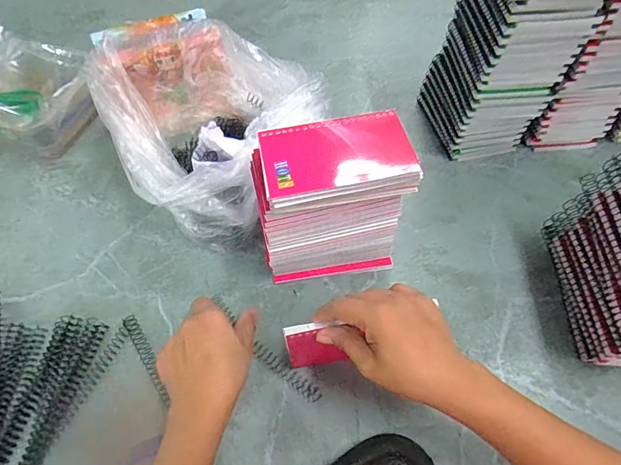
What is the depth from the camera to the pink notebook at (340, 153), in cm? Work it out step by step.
Edges: (263, 173), (413, 146)
True size across the view ≈ 13.3 cm
Size in the image = √((413 - 263)² + (173 - 146)²) = 152 px
Focal length ≈ 420 px
Depth = focal length · true size / size in the image = 420 · 13.3 / 152 = 36.8 cm
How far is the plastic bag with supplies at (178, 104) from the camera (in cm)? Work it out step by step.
Edges: (93, 34), (245, 237)
True size across the view ≈ 31.1 cm
Size in the image = √((245 - 93)² + (237 - 34)²) = 254 px
Depth = focal length · true size / size in the image = 420 · 31.1 / 254 = 51.4 cm
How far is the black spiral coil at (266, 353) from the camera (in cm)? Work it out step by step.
Edges: (212, 300), (321, 397)
True size across the view ≈ 14.5 cm
Size in the image = √((321 - 212)² + (397 - 300)²) = 146 px
Depth = focal length · true size / size in the image = 420 · 14.5 / 146 = 41.7 cm
